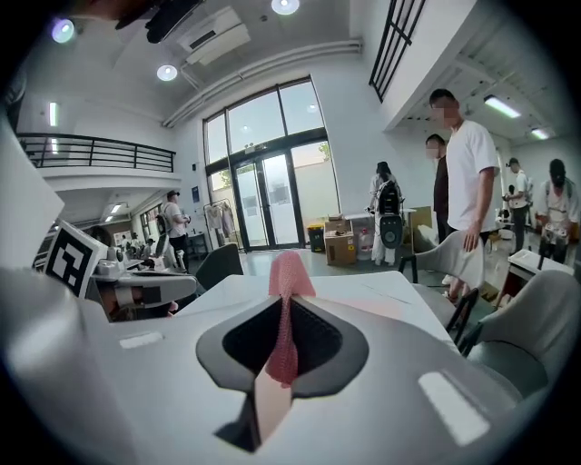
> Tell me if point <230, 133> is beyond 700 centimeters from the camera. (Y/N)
N
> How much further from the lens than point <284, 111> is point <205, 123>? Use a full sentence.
The difference in camera distance, point <205, 123> minus point <284, 111>, is 52 centimeters.
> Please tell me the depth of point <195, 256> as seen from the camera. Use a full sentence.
As far as I can tell, point <195, 256> is 346 centimeters from the camera.
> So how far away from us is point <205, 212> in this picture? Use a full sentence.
From where the picture was taken, point <205, 212> is about 333 centimeters away.
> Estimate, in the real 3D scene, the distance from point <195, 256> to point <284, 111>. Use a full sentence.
The segment joining point <195, 256> and point <284, 111> has a length of 448 centimeters.
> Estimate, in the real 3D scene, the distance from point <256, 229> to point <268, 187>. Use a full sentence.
Point <256, 229> and point <268, 187> sit about 107 centimeters from each other.
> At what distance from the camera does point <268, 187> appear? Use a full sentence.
The estimated depth of point <268, 187> from the camera is 317 centimeters.
